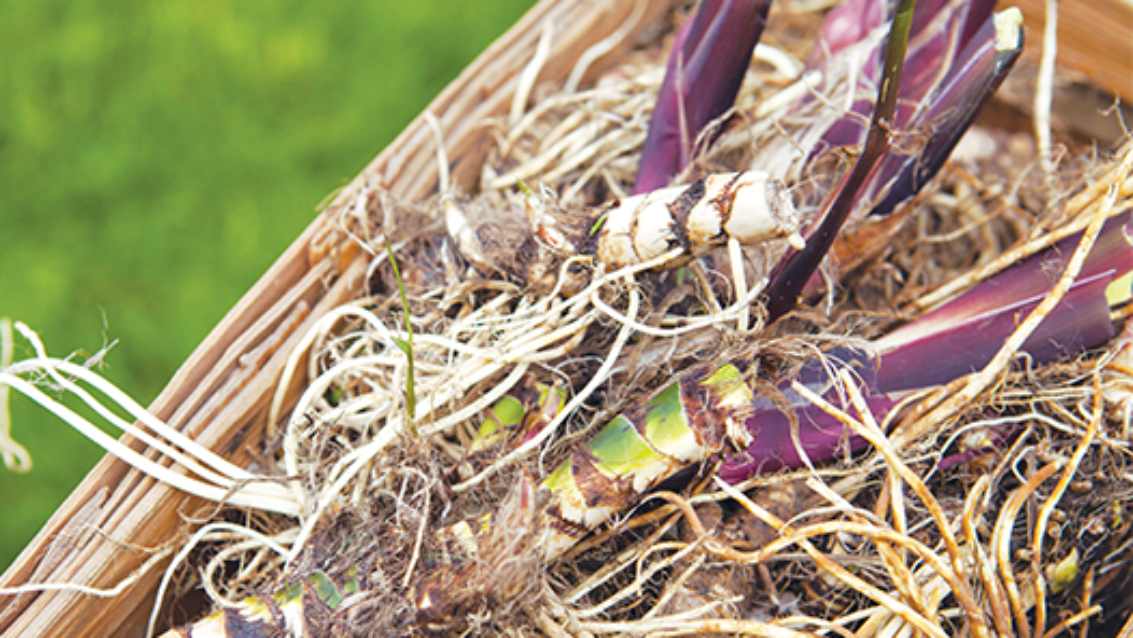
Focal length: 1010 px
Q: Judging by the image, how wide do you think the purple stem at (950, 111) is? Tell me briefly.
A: Just about 14 mm.
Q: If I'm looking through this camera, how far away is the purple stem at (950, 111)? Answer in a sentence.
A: It's roughly 301 mm from the lens.
